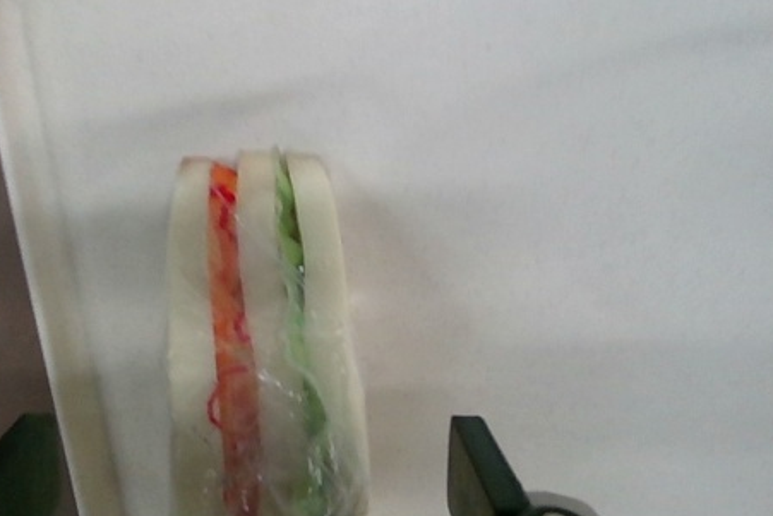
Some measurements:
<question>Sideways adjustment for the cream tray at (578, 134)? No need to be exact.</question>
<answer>Right 10 centimetres.</answer>
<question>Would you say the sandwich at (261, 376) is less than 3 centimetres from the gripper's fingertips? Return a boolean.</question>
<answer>True</answer>
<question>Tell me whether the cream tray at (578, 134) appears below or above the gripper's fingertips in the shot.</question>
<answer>Above.</answer>
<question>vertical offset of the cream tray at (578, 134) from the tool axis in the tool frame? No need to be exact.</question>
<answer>Up 7 centimetres.</answer>
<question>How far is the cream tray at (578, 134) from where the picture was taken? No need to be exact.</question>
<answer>20 centimetres.</answer>
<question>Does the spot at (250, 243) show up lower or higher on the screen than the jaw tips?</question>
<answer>Higher.</answer>
